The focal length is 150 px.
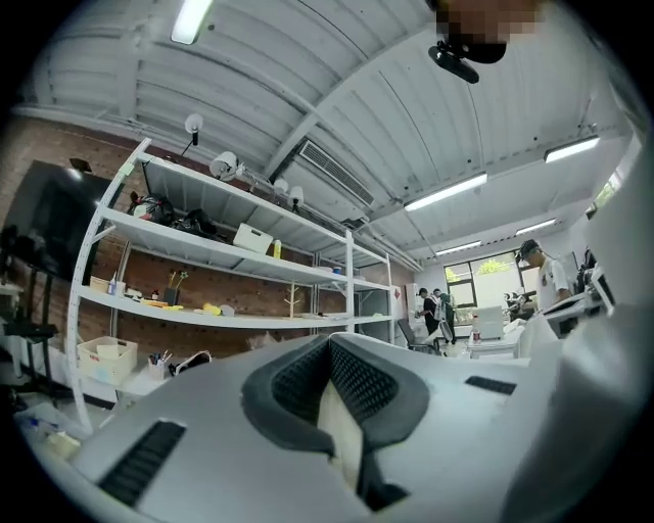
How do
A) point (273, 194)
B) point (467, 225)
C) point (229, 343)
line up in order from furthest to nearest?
point (467, 225) → point (273, 194) → point (229, 343)

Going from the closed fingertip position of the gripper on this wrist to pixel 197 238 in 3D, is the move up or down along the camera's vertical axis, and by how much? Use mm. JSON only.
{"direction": "up", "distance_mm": 176}

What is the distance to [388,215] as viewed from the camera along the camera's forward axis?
8.026ft

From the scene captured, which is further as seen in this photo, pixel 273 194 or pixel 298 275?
pixel 273 194

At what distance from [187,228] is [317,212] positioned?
1693 millimetres

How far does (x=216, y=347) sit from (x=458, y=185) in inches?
121.87

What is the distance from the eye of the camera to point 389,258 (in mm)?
4002

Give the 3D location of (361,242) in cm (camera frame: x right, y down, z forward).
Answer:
(68.8, -37.1, 307.0)

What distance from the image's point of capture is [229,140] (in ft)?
4.383

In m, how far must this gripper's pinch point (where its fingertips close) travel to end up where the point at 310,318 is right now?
1.267

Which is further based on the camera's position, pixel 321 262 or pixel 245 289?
pixel 321 262

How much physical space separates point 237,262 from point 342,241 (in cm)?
101.2

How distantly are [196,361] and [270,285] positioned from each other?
1011 mm

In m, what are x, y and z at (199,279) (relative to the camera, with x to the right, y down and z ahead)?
(-1.123, 0.164, 1.126)

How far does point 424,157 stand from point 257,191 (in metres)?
2.147

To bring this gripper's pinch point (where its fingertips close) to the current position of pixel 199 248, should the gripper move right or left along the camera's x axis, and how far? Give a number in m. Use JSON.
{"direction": "left", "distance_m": 0.823}

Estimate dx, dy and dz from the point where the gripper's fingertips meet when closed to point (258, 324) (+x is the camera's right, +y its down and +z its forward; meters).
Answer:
(-0.421, 0.327, 0.725)

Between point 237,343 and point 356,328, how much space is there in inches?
70.04

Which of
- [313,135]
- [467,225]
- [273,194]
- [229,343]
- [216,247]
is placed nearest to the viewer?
[216,247]

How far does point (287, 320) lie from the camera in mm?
984

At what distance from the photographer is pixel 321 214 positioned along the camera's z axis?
2.196 m

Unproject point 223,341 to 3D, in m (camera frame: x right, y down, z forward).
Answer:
(-0.931, 0.727, 1.133)

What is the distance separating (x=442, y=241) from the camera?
10.361ft

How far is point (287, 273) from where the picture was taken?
132.7 centimetres

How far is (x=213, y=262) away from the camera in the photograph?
1.124 m

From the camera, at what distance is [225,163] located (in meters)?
0.932

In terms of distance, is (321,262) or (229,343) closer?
(229,343)
